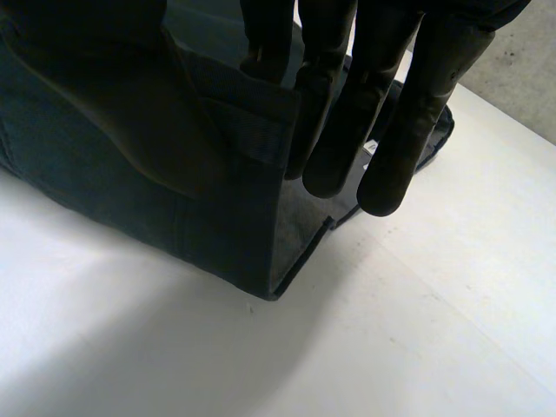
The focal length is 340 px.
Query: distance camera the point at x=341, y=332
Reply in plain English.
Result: From where the picture was taken, the point at x=341, y=332 is about 0.16 m away.
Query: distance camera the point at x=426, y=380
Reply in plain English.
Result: From where the picture was taken, the point at x=426, y=380 is about 0.16 m away.
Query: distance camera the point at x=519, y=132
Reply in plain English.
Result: From where the picture was taken, the point at x=519, y=132 is about 0.54 m away.
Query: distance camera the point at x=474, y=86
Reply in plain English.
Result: From where the picture was taken, the point at x=474, y=86 is about 0.62 m away.
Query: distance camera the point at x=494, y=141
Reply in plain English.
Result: From where the picture was taken, the point at x=494, y=141 is about 0.46 m away.
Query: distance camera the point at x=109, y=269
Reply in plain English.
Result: From where the picture was taken, the point at x=109, y=269 is about 0.14 m away.
